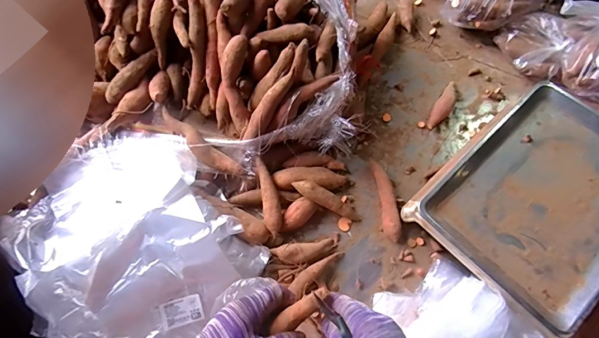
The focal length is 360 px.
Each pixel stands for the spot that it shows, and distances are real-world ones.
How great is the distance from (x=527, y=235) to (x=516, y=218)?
0.090 ft

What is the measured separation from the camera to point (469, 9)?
71.5 centimetres

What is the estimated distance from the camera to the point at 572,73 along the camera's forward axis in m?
0.636

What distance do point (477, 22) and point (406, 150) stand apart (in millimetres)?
304

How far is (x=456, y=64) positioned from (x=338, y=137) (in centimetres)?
34.4

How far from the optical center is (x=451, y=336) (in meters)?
0.468

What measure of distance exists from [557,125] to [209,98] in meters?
0.583

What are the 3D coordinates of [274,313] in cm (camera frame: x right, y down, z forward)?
(-2.6, 14.8, 37.3)

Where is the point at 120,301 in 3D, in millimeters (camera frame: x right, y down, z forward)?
(-260, 193, 529)

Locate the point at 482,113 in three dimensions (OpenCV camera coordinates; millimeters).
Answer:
(354, -108, 702)

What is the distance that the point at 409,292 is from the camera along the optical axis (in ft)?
1.863

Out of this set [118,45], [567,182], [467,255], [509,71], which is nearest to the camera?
[467,255]

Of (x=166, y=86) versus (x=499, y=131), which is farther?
(x=166, y=86)

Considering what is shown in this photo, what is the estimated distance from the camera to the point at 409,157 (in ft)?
2.223

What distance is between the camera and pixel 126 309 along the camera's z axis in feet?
1.738

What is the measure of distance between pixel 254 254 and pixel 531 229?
1.357 ft

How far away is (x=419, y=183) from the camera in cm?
65.3

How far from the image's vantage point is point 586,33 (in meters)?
0.651

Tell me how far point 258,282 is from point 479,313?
11.66 inches

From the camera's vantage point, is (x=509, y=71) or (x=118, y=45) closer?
(x=118, y=45)

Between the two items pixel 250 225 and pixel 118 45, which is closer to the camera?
pixel 250 225

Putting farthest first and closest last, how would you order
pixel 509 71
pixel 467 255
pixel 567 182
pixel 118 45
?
pixel 509 71, pixel 118 45, pixel 567 182, pixel 467 255

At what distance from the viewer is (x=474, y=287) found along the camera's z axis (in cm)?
50.6
